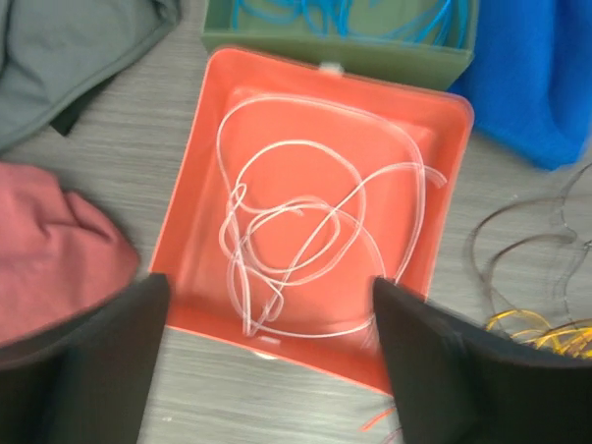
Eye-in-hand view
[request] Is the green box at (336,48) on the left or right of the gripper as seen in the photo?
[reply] right
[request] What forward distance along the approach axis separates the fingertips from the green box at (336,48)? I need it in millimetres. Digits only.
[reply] 180
